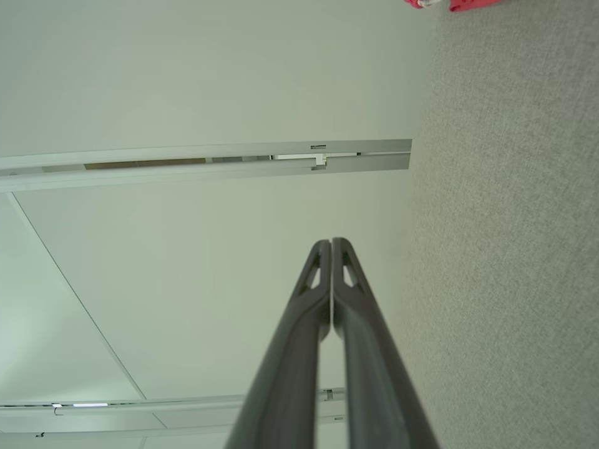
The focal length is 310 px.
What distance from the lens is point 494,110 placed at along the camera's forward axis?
0.199 m

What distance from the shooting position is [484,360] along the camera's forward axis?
0.730 ft

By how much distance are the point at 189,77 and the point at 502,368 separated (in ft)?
2.316

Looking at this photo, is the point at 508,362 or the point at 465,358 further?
the point at 465,358

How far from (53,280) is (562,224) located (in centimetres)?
126.8

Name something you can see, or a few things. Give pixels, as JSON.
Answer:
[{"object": "garment", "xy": [457, 4]}]

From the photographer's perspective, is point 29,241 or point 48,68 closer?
point 48,68

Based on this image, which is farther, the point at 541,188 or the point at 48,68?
the point at 48,68

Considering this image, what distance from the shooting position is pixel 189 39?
609 mm

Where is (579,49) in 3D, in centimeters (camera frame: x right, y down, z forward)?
(13.3, -8.4, 13.1)

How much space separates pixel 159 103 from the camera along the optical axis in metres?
0.677

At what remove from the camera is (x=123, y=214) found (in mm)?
842

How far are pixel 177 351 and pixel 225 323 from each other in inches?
10.03

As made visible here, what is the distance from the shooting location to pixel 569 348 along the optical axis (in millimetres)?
146

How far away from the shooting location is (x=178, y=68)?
2.093 feet

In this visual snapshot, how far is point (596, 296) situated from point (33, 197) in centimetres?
108.7

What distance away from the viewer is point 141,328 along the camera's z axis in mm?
1098

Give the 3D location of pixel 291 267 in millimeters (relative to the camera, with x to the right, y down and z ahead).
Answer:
(-20, 130, 918)
